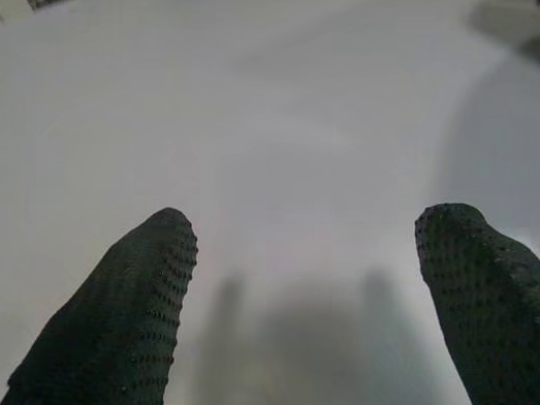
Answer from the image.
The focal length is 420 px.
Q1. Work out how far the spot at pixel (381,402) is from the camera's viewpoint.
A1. about 138 millimetres

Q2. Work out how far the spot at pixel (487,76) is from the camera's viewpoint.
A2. about 282 millimetres

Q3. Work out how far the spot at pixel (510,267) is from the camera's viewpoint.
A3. about 69 millimetres

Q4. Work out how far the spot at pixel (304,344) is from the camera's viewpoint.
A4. about 162 millimetres

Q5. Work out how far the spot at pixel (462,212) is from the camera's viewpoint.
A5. about 88 millimetres

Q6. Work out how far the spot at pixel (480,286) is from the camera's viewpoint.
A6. about 75 millimetres

